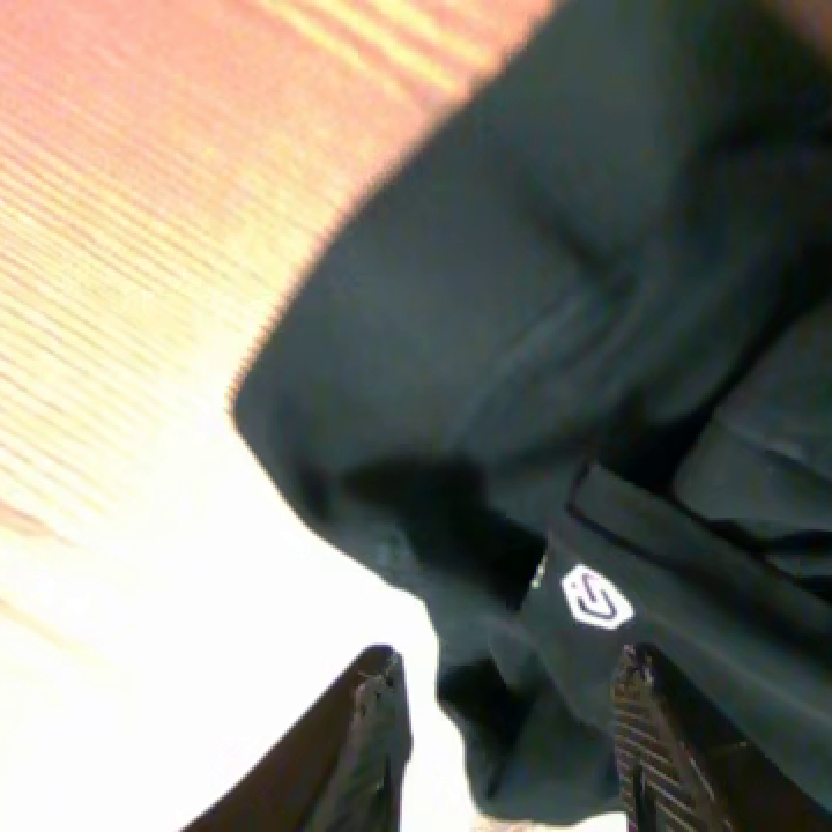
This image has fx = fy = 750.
Question: Which way should the logo slide to reach the nearer side edge of the photo, right or left?
[a] right
[b] left
Answer: [a]

Question: If the image centre were the origin and the x-axis pointed left, would the logo's x value be positive or negative?
[a] positive
[b] negative
Answer: [b]

Question: Would you be wrong to say the dark cloth @ (687, 350) is in neither the centre nor the right of the picture?
[a] yes
[b] no
Answer: [a]

